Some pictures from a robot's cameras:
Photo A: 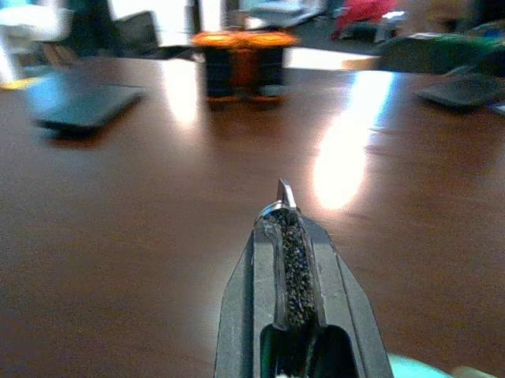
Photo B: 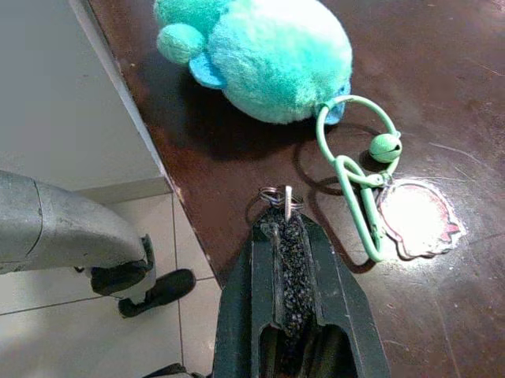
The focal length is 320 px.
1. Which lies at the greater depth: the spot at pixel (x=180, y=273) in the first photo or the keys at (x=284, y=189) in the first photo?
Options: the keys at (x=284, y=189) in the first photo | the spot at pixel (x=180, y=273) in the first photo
the spot at pixel (x=180, y=273) in the first photo
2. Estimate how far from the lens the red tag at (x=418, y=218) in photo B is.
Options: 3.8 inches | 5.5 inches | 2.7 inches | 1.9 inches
5.5 inches
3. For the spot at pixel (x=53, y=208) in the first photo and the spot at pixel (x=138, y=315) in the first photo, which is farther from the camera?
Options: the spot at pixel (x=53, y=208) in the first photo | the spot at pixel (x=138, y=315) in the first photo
the spot at pixel (x=53, y=208) in the first photo
